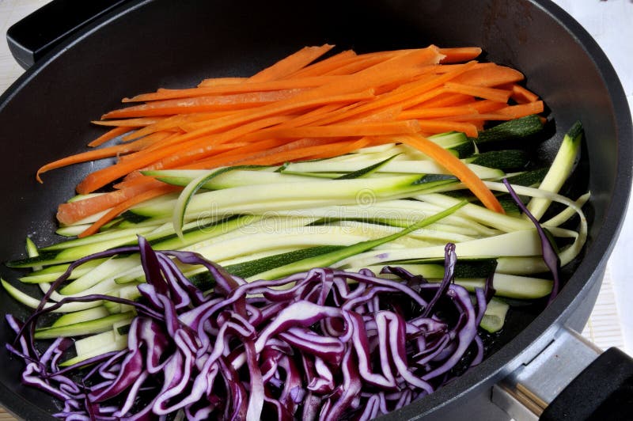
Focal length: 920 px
The orange carrot strip at [333, 89] is roughly 0.7 centimeters across.
The orange carrot strip at [333, 89] lies at roughly 34.8 centimeters from the camera.
The physical length of the orange carrot strip at [333, 89] comes to roughly 10.0 centimeters.
